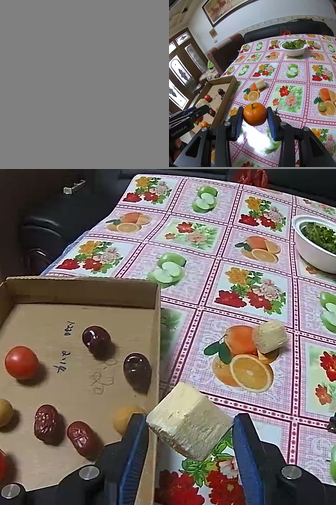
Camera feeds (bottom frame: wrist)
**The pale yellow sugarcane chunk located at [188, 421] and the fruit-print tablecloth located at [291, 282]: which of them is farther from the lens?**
The fruit-print tablecloth.

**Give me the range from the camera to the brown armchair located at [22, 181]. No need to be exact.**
96 cm.

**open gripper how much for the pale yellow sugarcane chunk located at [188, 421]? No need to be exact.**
3 cm.

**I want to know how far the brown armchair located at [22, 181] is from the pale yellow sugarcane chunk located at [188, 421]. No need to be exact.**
147 cm.

